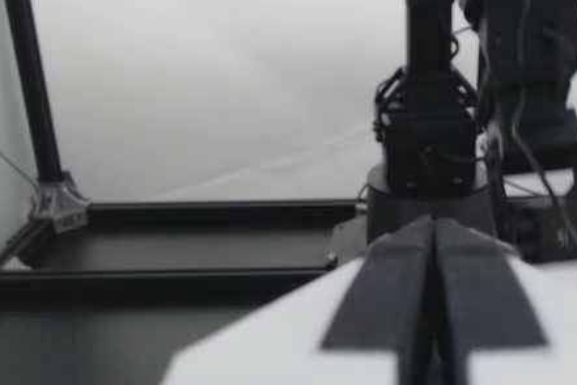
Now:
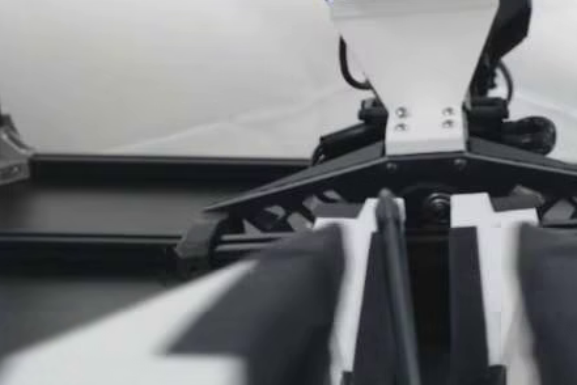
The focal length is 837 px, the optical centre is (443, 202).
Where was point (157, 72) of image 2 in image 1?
[193, 129]
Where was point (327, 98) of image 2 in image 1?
[341, 145]
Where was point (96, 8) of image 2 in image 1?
[141, 77]
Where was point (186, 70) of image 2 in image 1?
[218, 126]
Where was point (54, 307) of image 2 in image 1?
[125, 331]
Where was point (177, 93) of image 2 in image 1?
[210, 147]
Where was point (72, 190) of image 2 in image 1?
[126, 234]
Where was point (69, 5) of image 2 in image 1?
[119, 76]
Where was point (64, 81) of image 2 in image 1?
[114, 140]
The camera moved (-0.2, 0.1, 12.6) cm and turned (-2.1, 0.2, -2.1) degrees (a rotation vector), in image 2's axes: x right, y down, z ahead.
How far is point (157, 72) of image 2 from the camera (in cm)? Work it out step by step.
Match in image 1: (193, 129)
Lens distortion: small
With the camera's turn undone = (193, 129) rotated by (2.1, -0.2, 2.1) degrees = (192, 89)
Disparity in x = 192 - 157 = 35 px
Pixels from centre = 192 - 443 = -251 px
Depth = (focal length × move right - pixels from centre × move ahead) / disparity = (837 × (-0.2) - (-251) × 12.6) / 35 = (-167.4 - (-3162.6)) / 35 = 2995.2 / 35 = 85.6 cm
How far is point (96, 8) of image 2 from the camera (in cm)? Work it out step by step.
Match in image 1: (141, 77)
Lens distortion: small
With the camera's turn undone = (141, 77) rotated by (2.1, -0.2, 2.1) degrees = (141, 34)
Disparity in x = 141 - 96 = 45 px
Pixels from centre = 141 - 443 = -302 px
Depth = (focal length × move right - pixels from centre × move ahead) / disparity = (837 × (-0.2) - (-302) × 12.6) / 45 = (-167.4 - (-3805.2)) / 45 = 3637.8 / 45 = 80.8 cm
